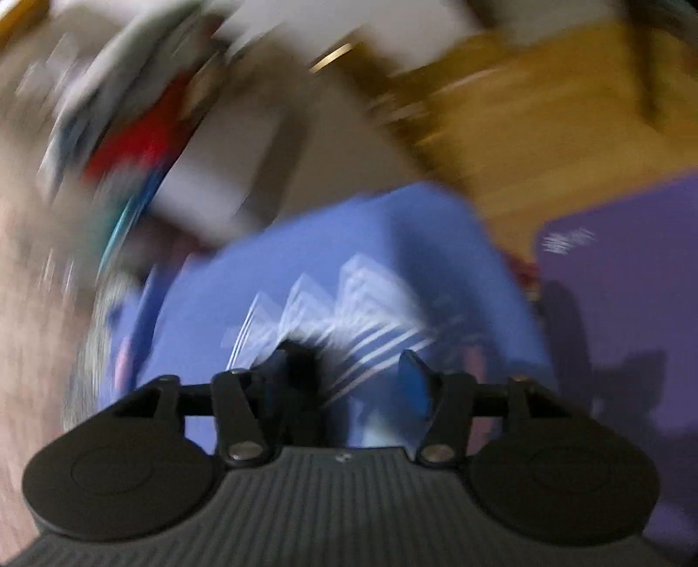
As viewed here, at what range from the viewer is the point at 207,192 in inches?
16.54

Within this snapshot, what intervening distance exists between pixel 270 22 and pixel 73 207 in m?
1.248

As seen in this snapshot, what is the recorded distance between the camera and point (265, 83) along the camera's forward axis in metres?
0.368

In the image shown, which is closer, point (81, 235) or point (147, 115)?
point (147, 115)

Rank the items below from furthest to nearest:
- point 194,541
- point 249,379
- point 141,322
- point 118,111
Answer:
point 141,322 > point 118,111 > point 249,379 > point 194,541

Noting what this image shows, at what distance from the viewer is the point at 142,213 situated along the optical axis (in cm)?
46.7

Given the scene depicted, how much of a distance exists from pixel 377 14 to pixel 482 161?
32.50 inches

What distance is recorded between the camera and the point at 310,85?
0.444 meters

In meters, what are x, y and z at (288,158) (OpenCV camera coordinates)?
(-0.081, -0.178, 0.425)

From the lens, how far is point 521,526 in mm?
35

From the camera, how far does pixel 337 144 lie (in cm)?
48.4

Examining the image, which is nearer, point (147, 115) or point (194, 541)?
point (194, 541)

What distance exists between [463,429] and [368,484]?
0.027m

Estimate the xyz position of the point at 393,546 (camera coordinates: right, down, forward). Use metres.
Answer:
(0.007, 0.037, 0.035)

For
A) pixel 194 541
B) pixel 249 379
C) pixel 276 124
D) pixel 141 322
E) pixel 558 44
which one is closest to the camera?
pixel 194 541

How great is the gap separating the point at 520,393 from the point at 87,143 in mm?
478

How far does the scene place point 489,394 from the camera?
8.3 cm

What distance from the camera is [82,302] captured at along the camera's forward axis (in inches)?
38.99

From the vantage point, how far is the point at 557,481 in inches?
1.65

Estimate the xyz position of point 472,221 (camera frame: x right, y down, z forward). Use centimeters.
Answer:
(9.2, -4.8, 22.5)

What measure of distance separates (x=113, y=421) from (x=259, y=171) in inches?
15.67

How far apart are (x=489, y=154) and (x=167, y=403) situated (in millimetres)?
1307

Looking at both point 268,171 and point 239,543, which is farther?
point 268,171
